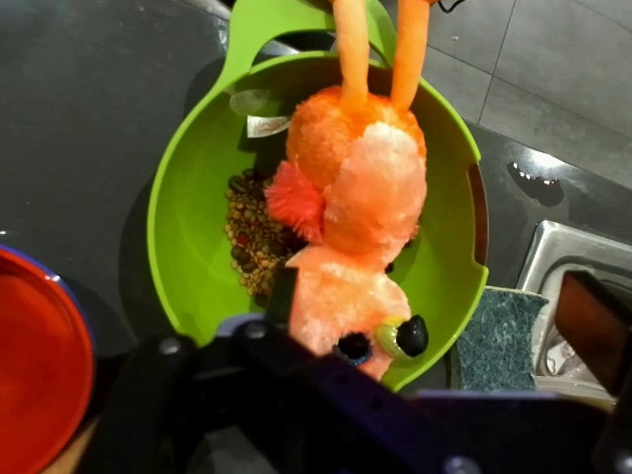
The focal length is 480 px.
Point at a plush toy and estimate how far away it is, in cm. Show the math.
Location: (346, 193)
Opposite edges: (268, 187), (426, 190)
Apparent size = sqrt((426 - 268)^2 + (190 - 187)^2) = 158 px
Physical size: about 8.5 cm
Distance from the camera = focal length * physical size / apparent size = 480 * 8.5 / 158 = 25.8 cm
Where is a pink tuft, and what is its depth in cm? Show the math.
Location: (293, 198)
Opposite edges: (286, 224), (312, 186)
Apparent size = sqrt((312 - 286)^2 + (224 - 186)^2) = 46 px
Physical size: about 2.5 cm
Distance from the camera = focal length * physical size / apparent size = 480 * 2.5 / 46 = 26.1 cm
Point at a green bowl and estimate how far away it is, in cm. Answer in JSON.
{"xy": [440, 274], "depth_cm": 30.6}
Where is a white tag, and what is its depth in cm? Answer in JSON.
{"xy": [261, 126], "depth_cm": 28.9}
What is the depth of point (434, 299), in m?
0.30
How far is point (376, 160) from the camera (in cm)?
23.5
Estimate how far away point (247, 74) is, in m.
0.23
